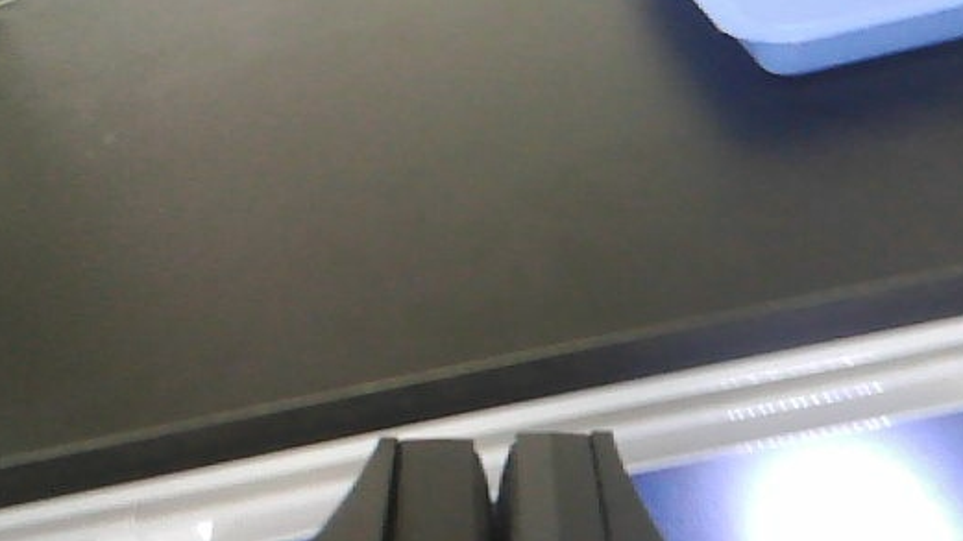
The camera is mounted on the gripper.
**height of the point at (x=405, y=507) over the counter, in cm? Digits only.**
13.6

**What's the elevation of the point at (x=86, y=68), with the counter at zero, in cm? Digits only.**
0.0

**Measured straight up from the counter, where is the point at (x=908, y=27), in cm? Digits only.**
2.0

